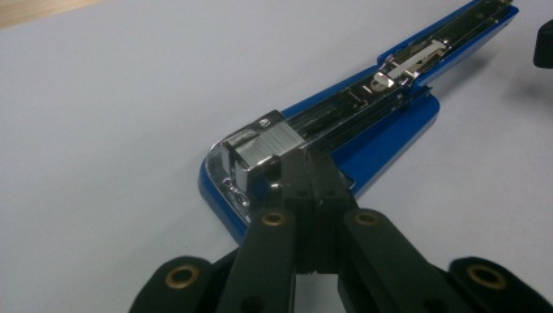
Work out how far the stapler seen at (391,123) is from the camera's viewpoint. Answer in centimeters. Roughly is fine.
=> 15 centimeters
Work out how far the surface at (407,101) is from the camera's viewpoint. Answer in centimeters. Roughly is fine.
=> 14 centimeters
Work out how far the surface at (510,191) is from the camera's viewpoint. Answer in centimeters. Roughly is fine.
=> 14 centimeters
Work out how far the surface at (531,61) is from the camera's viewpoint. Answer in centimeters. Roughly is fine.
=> 21 centimeters
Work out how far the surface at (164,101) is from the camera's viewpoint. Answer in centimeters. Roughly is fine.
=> 16 centimeters
